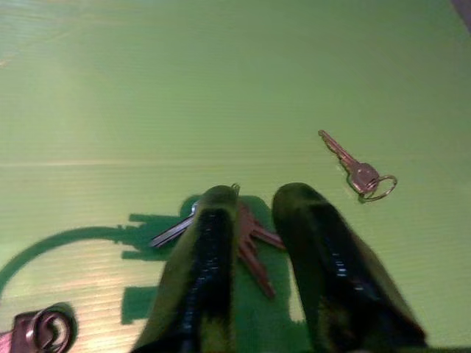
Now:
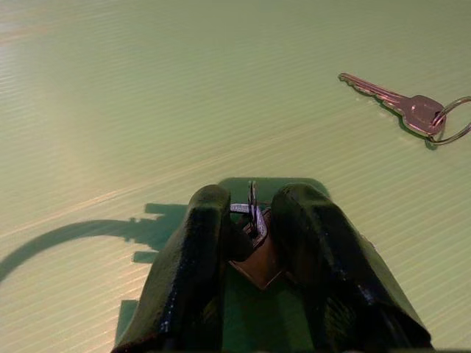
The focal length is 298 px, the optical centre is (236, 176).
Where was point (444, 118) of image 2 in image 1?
[376, 184]
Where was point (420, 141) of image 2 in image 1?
[355, 195]
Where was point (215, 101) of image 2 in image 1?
[228, 120]
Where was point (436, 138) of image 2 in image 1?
[366, 196]
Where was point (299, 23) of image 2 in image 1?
[305, 82]
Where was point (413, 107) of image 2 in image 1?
[359, 170]
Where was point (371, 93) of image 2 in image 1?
[335, 150]
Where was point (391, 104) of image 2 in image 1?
[345, 163]
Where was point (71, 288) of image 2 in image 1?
[97, 215]
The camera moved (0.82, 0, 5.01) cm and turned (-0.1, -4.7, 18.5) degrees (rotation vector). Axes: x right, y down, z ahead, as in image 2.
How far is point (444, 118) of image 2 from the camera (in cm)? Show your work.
Same point in image 1: (376, 184)
Lens distortion: small
Without the rotation = (376, 184) rotated by (0.1, 4.7, -18.5) degrees = (402, 133)
Disparity in x = 402 - 444 = -42 px
Pixels from centre = 402 - 236 = 166 px
Depth = (focal length × move right - pixels from centre × move ahead) / disparity = (298 × 0.82 - 166 × 5.01) / (-42) = (244.36 - 831.66) / (-42) = -587.3 / (-42) = 14.0 cm
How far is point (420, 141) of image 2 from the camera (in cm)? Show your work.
Same point in image 1: (355, 195)
Lens distortion: small
Without the rotation = (355, 195) rotated by (0.1, 4.7, -18.5) degrees = (384, 151)
Disparity in x = 384 - 420 = -36 px
Pixels from centre = 384 - 236 = 148 px
Depth = (focal length × move right - pixels from centre × move ahead) / disparity = (298 × 0.82 - 148 × 5.01) / (-36) = (244.36 - 741.48) / (-36) = -497.12 / (-36) = 13.8 cm
